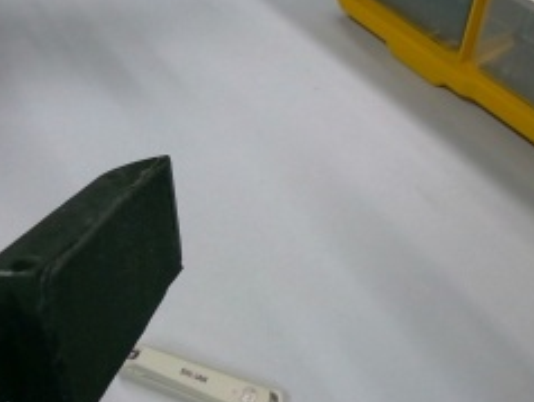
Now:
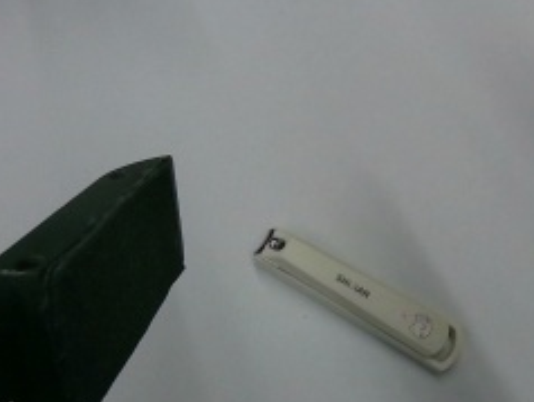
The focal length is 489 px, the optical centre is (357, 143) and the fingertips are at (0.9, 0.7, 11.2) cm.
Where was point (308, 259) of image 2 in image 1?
[158, 361]
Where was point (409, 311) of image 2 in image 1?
[239, 386]
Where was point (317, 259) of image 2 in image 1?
[165, 360]
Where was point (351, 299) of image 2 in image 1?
[191, 386]
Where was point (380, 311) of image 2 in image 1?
[215, 390]
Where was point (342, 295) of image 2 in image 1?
[184, 384]
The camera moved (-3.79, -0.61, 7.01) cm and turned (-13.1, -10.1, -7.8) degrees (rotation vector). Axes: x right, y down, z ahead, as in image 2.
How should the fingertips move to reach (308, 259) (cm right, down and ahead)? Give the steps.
Match in image 1: (158, 361)
Lens distortion: small
Without the rotation = (158, 361) rotated by (13.1, 10.1, 7.8) degrees = (245, 210)
Parallax in x = 245 - 308 = -63 px
Pixels from centre = 245 - 357 = -112 px
Depth = (focal length * move right - pixels from centre * move ahead) / parallax = (489 * (-3.79) - (-112) * 7.01) / (-63) = (-1853.31 - (-785.12)) / (-63) = -1068.19 / (-63) = 17.0 cm
Right of the camera = (x - centre x) * depth / focal length = (308 - 357) * 17.0 / 489 = -1.7 cm
Down from the camera = (y - centre y) * depth / focal length = (259 - 143) * 17.0 / 489 = 4.0 cm
From the fingertips = (right, down, depth) - fingertips = (-1.7, 4.0, 17.0) - (0.9, 0.7, 11.2) = (-2.6, 3.3, 5.8) cm
Between the fingers? no
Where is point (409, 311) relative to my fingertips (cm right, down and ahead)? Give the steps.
Match in image 1: (239, 386)
Lens distortion: small
Without the rotation = (239, 386) rotated by (13.1, 10.1, 7.8) degrees = (312, 244)
Parallax in x = 312 - 409 = -97 px
Pixels from centre = 312 - 357 = -45 px
Depth = (focal length * move right - pixels from centre * move ahead) / parallax = (489 * (-3.79) - (-45) * 7.01) / (-97) = (-1853.31 - (-315.45)) / (-97) = -1537.86 / (-97) = 15.9 cm
Right of the camera = (x - centre x) * depth / focal length = (409 - 357) * 15.9 / 489 = 1.7 cm
Down from the camera = (y - centre y) * depth / focal length = (311 - 143) * 15.9 / 489 = 5.5 cm
From the fingertips = (right, down, depth) - fingertips = (1.7, 5.5, 15.9) - (0.9, 0.7, 11.2) = (0.8, 4.8, 4.7) cm
Between the fingers? no
